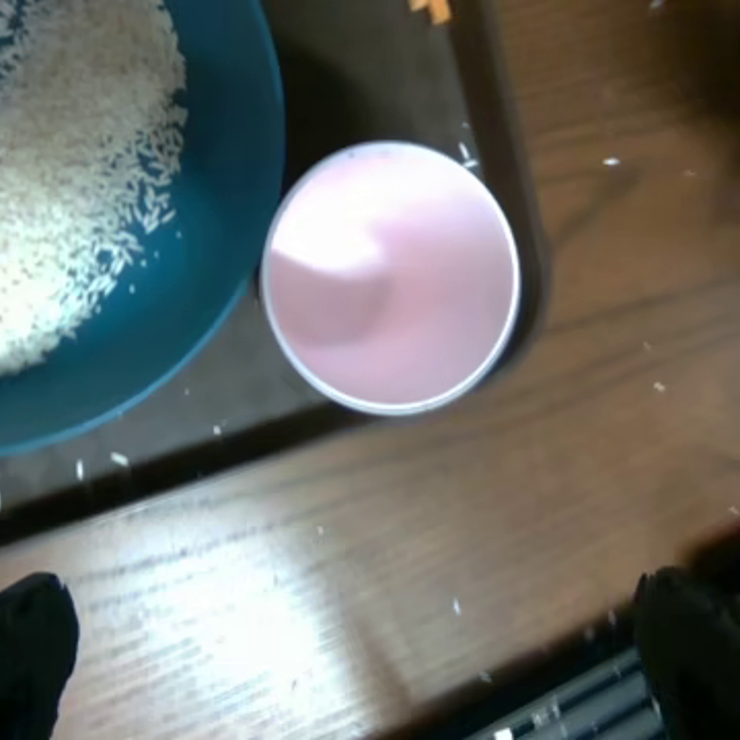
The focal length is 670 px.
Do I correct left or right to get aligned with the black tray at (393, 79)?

Right

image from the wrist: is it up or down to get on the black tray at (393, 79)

Up

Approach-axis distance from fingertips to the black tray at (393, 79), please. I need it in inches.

8.8 inches

